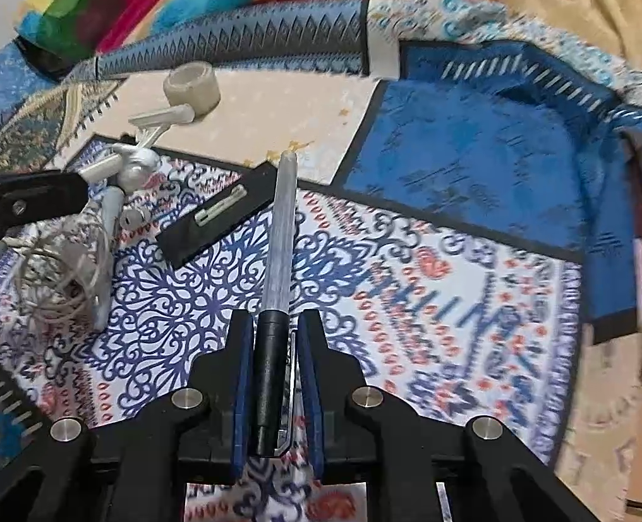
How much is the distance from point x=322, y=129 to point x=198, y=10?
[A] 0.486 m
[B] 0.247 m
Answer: [B] 0.247 m
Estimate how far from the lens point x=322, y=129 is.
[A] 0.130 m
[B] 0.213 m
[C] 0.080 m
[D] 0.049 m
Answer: [B] 0.213 m
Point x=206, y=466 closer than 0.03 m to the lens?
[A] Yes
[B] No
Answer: [B] No
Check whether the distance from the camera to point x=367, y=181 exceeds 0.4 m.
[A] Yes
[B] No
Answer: [B] No
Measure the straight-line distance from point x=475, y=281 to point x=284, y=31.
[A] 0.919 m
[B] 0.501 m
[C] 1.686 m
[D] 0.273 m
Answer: [D] 0.273 m
